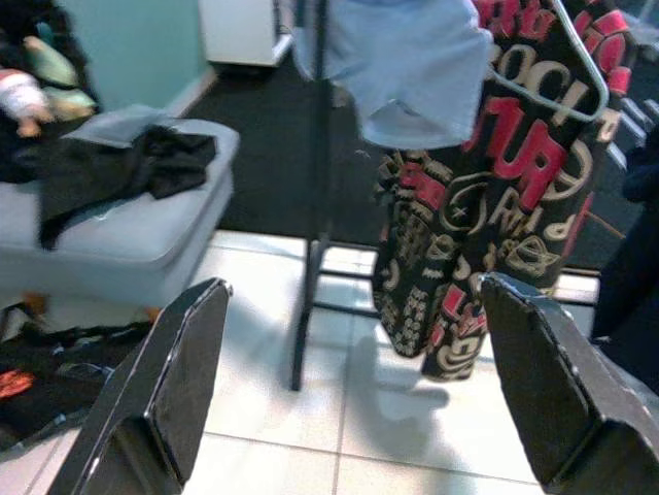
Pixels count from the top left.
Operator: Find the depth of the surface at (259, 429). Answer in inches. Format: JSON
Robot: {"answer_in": 34.8}
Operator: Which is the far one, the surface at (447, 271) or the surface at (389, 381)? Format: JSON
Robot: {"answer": "surface at (389, 381)"}
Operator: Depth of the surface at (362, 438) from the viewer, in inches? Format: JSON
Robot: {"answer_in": 34.5}
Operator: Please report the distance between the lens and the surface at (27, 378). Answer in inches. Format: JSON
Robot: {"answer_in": 33.3}
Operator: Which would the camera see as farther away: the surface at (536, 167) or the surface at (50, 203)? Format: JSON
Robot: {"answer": "surface at (50, 203)"}
